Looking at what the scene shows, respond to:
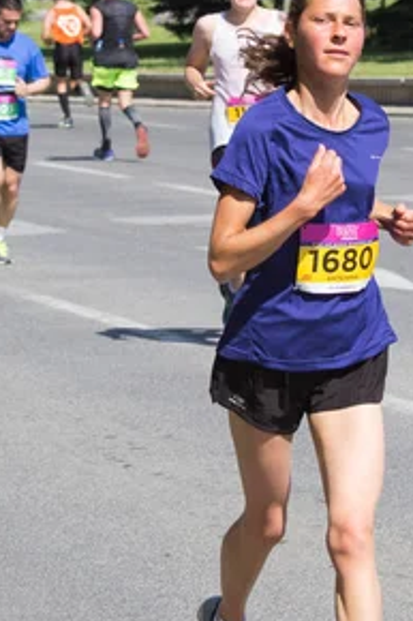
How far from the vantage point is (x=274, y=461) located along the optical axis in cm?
571

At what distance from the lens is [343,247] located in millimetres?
5631

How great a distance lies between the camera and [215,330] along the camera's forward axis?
13584 millimetres

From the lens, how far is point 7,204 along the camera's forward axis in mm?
17074

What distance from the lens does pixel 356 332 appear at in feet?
18.6

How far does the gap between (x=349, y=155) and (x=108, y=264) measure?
11341 mm

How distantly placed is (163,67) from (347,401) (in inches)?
1670

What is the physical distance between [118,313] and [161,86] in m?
28.5

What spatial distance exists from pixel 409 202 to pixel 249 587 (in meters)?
15.7

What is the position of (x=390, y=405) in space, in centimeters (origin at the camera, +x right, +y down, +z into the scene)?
(78, 40, 1097)

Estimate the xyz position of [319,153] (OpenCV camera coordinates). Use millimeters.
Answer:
(241, -334, 5476)

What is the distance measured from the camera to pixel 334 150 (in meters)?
5.61

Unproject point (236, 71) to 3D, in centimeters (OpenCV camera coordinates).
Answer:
(14, -111, 1202)

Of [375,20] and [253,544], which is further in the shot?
[375,20]

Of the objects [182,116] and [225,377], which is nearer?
[225,377]

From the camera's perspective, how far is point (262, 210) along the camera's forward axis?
5636 mm

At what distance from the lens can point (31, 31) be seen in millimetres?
69887

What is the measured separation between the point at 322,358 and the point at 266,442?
225 mm

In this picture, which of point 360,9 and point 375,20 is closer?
point 360,9

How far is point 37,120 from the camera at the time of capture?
1445 inches

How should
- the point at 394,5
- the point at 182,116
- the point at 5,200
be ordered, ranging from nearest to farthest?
the point at 5,200 → the point at 182,116 → the point at 394,5

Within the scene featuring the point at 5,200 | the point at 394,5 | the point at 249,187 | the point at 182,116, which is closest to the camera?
the point at 249,187

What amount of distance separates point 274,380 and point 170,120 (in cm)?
3023
